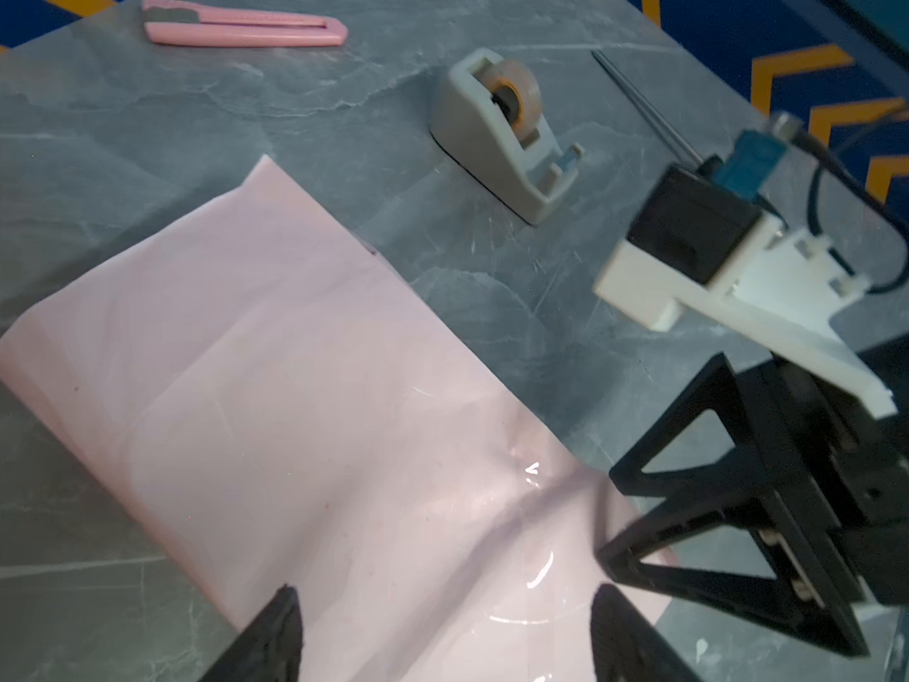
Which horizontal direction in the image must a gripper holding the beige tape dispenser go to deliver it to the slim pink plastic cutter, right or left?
left
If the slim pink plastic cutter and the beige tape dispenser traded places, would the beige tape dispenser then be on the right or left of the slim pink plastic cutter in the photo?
left
